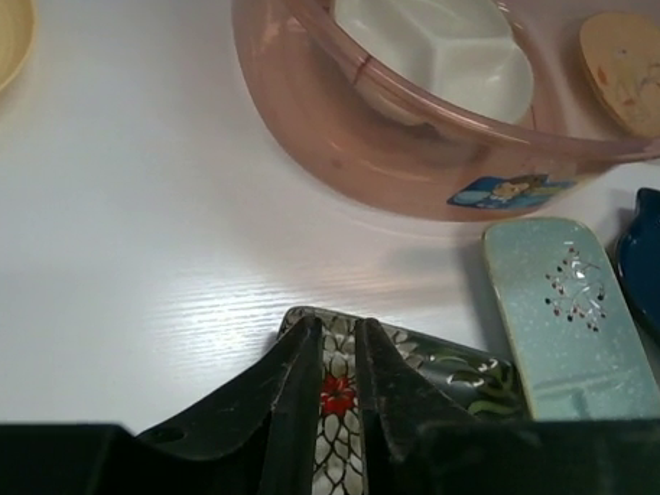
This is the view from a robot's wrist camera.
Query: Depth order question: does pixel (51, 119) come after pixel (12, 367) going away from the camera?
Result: Yes.
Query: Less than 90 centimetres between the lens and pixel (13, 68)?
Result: Yes.
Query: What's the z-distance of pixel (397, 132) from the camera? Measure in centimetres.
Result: It's 36.3 centimetres away.
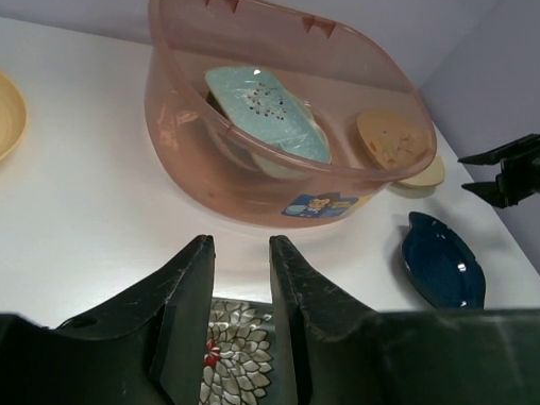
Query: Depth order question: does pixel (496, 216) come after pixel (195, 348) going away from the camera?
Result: Yes.
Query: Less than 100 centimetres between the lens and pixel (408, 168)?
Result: Yes.
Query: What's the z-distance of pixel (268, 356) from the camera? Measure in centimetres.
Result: It's 44.1 centimetres away.
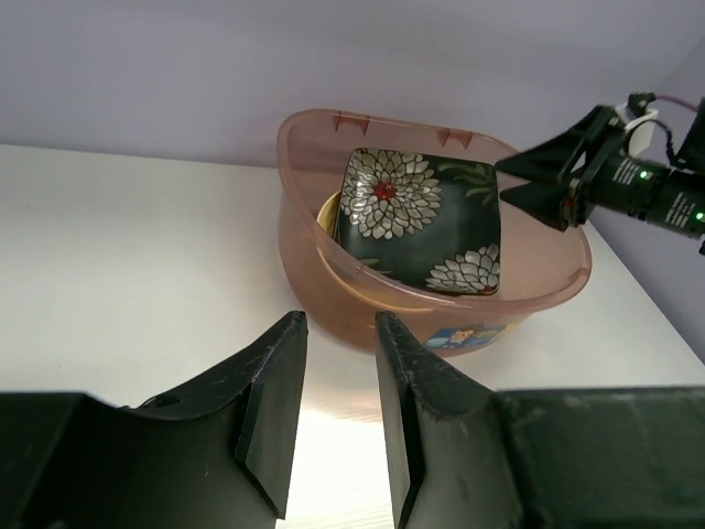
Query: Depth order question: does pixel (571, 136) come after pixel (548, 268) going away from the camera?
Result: No.
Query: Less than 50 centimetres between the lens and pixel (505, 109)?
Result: No.
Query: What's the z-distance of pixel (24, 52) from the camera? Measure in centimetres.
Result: It's 50.4 centimetres away.
